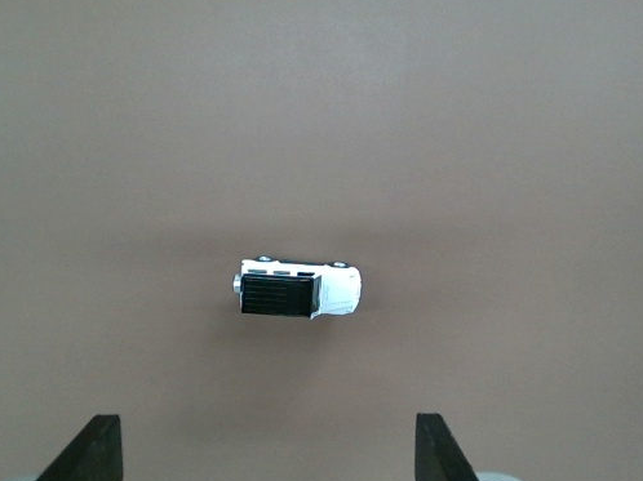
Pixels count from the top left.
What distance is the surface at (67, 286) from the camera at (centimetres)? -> approx. 54.2 cm
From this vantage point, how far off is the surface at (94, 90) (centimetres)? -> approx. 50.0 cm
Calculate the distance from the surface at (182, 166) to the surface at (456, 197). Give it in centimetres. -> approx. 29.0 cm
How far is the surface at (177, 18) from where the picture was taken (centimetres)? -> approx. 48.8 cm
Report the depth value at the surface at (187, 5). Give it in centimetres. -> approx. 48.6 cm
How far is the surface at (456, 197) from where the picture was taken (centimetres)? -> approx. 53.3 cm
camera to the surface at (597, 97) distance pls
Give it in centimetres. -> approx. 51.5 cm
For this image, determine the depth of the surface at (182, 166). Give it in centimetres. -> approx. 51.8 cm
